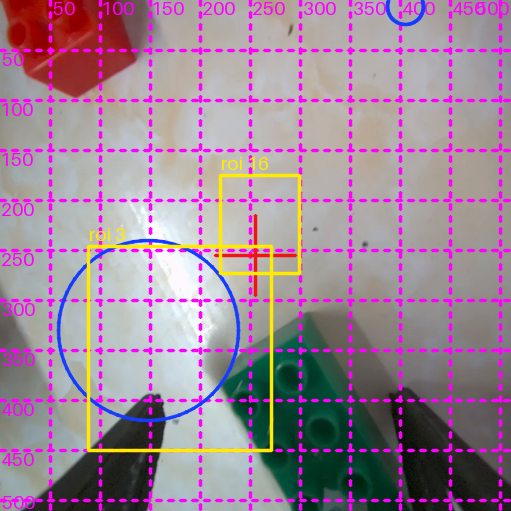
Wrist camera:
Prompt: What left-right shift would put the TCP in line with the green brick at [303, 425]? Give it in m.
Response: right 0.007 m

